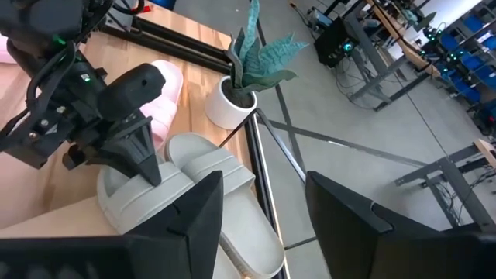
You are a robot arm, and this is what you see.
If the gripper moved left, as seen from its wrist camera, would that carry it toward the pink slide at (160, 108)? yes
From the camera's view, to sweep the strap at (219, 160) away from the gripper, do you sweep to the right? no
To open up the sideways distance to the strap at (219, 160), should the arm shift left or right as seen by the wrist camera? right
